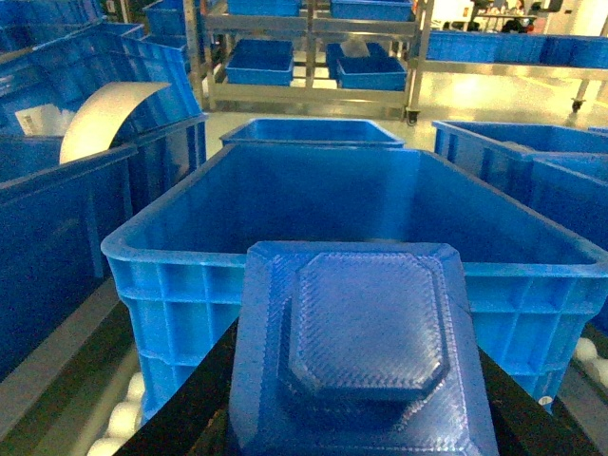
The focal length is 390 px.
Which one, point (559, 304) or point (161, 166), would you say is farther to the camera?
point (161, 166)

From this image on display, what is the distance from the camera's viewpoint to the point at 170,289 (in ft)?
0.738

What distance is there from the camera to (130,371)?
381mm

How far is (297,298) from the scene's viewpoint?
0.218 feet

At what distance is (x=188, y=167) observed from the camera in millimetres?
918

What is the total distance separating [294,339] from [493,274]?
18.6cm

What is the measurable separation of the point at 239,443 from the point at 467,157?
86.9cm

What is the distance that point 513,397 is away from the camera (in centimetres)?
6.5

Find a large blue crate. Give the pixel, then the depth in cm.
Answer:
[170, 268], 21.8 cm

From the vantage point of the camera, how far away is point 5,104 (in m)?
0.613

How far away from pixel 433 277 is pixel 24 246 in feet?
1.382

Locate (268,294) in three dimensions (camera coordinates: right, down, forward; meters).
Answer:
(-0.008, 0.010, 0.068)

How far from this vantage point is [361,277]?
0.223ft

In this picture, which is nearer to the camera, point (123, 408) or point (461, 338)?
point (461, 338)

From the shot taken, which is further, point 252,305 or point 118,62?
point 118,62

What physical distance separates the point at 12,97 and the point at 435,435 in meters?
0.784

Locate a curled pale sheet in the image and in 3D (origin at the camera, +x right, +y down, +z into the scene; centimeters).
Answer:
(105, 113), at (-29.7, -17.5, 54.5)

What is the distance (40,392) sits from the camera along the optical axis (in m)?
0.311

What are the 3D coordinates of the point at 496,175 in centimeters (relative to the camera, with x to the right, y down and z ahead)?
(33.2, -11.0, 69.7)
